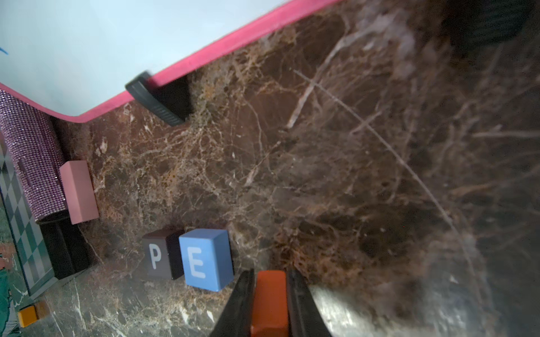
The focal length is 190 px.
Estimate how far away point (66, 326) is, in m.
0.300
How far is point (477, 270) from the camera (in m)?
0.068
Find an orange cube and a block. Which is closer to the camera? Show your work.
Orange cube: at (269, 316), depth ~ 7.5 cm
Block: at (205, 247), depth ~ 11.2 cm
Depths: 7.5 < 11.2
Answer: orange cube
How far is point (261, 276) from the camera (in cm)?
9.2
